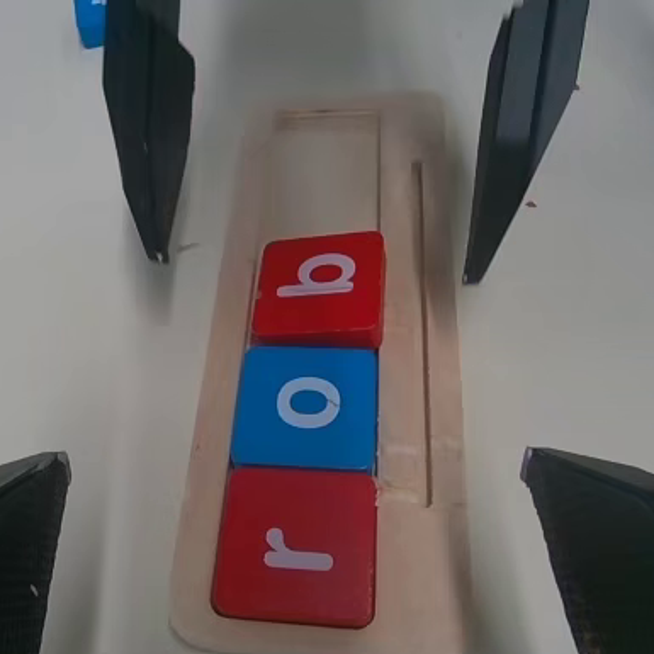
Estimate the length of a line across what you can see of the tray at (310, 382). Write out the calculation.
Actual size ≈ 5.4 cm
Opposite edges: (202, 382), (459, 382)
Size in the image = 459 - 202 = 257 px
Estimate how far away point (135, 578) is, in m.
0.131
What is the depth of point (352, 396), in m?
0.133
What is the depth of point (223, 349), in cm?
15.0
